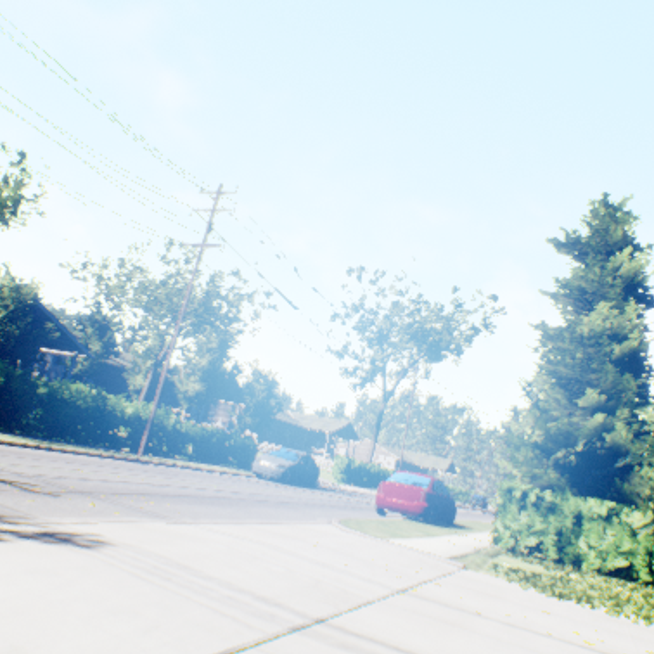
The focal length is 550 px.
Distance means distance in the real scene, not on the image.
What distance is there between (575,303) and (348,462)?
29391 mm

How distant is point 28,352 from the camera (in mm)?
24363

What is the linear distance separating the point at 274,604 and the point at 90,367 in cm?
4193

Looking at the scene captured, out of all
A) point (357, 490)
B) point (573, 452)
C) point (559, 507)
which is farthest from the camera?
point (357, 490)

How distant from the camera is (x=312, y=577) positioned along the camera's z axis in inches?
247

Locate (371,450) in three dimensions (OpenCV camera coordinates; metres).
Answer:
(4.56, 12.57, 56.70)

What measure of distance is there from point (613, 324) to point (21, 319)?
22.9 m

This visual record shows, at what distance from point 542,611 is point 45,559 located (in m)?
6.08

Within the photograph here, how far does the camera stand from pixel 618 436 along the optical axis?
16.2m

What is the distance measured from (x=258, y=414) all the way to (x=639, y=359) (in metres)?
24.8

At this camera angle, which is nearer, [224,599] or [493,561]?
[224,599]

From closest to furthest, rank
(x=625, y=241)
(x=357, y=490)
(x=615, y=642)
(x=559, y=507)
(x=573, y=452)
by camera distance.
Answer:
(x=615, y=642) < (x=559, y=507) < (x=573, y=452) < (x=625, y=241) < (x=357, y=490)

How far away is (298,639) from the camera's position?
4.12m

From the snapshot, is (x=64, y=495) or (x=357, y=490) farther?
(x=357, y=490)

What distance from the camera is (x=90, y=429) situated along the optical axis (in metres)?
21.9

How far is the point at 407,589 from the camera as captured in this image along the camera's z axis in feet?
22.6

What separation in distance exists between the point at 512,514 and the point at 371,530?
5053 mm

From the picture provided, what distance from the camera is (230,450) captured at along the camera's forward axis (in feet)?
101

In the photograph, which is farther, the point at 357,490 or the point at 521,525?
the point at 357,490

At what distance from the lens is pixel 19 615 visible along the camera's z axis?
11.0 ft

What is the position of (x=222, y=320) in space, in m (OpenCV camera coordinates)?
(-5.50, -0.32, 29.47)

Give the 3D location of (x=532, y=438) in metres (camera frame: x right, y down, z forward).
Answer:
(6.71, 3.64, 18.06)

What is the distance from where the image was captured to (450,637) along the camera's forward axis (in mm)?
5068
